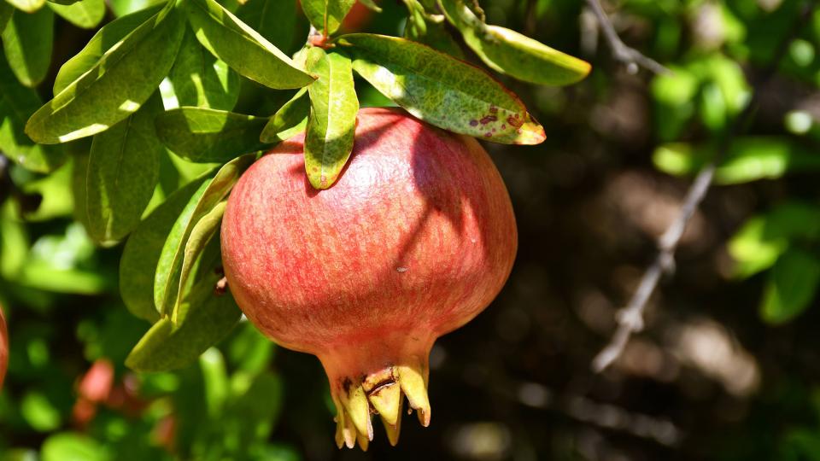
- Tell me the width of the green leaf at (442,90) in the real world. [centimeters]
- 1.8 cm
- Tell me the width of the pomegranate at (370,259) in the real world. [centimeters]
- 8.5 cm
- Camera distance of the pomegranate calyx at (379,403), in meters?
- 0.387 m
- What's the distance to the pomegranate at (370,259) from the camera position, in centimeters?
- 36.1 cm
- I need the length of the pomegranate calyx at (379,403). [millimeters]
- 28 mm
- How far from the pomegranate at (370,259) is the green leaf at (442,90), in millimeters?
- 55 mm
